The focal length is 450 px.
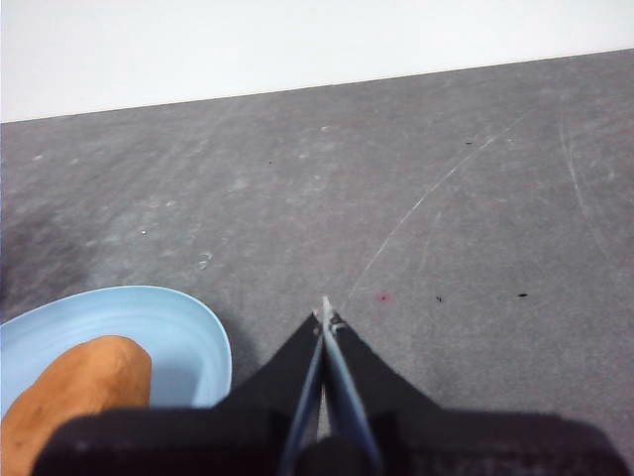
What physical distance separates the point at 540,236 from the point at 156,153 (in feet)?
1.583

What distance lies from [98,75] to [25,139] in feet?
0.532

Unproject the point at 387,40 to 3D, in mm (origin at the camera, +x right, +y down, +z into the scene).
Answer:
(99, -309, 706)

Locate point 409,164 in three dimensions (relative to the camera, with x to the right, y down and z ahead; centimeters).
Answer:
(8.9, -7.6, 46.9)

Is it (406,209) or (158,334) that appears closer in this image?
(158,334)

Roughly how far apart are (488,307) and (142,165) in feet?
1.513

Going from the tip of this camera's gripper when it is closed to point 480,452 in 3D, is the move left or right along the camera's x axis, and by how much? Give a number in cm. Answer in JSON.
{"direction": "right", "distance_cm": 1.8}

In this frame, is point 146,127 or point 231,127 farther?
point 146,127

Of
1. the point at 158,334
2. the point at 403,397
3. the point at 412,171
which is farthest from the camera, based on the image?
the point at 412,171

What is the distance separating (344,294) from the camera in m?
0.321

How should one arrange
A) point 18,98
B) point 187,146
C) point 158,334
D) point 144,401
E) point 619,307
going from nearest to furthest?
1. point 144,401
2. point 619,307
3. point 158,334
4. point 187,146
5. point 18,98

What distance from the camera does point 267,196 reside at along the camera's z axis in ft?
1.495

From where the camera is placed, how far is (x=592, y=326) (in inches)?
10.46

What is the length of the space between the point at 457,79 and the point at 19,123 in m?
0.771

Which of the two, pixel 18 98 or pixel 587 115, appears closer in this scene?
pixel 587 115

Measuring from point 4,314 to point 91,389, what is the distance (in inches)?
8.42

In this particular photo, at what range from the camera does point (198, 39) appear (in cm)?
73.5

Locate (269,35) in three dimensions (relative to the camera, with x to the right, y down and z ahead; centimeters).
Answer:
(-8.8, -32.4, 72.2)

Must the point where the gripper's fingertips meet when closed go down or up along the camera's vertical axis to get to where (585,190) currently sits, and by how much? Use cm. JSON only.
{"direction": "up", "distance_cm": 6.5}

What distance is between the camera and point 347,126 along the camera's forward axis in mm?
584

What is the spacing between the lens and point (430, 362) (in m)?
0.262

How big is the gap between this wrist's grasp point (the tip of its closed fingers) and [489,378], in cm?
15.5

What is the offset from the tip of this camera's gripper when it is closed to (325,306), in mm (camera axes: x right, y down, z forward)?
(0, 18, 144)

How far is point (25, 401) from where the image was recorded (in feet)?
0.632

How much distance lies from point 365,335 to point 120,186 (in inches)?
14.82

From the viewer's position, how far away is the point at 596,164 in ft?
1.361

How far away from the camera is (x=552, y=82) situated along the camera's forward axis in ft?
1.991
